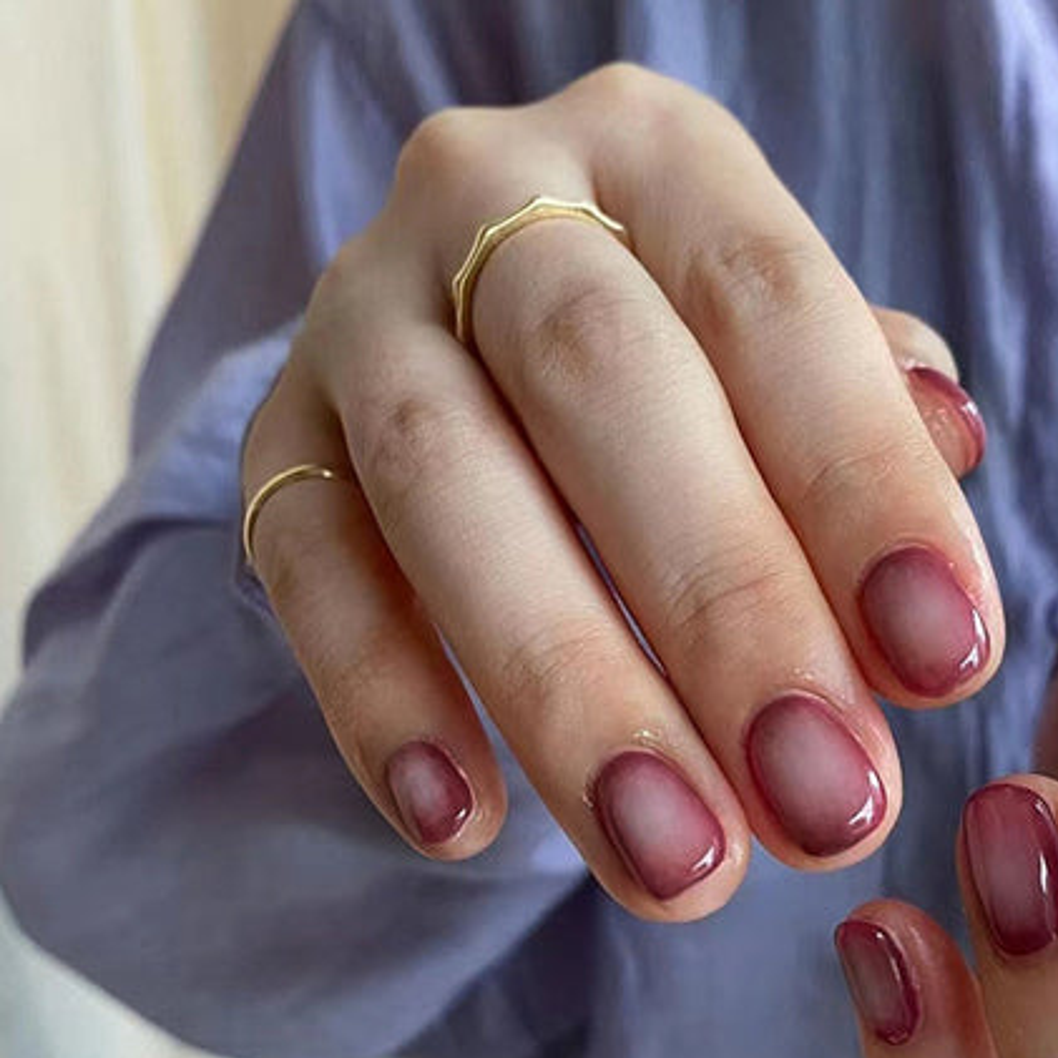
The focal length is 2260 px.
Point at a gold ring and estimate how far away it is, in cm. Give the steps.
Position in the image: (511, 229)
Edges: (453, 290), (589, 202)
Apparent size = sqrt((589 - 453)^2 + (290 - 202)^2) = 162 px
Real size ≈ 1.6 cm
Distance from the camera = focal length * real size / apparent size = 2260 * 1.6 / 162 = 22.3 cm
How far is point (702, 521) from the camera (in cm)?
20.4
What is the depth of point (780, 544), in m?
0.203
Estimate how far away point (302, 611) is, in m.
0.223
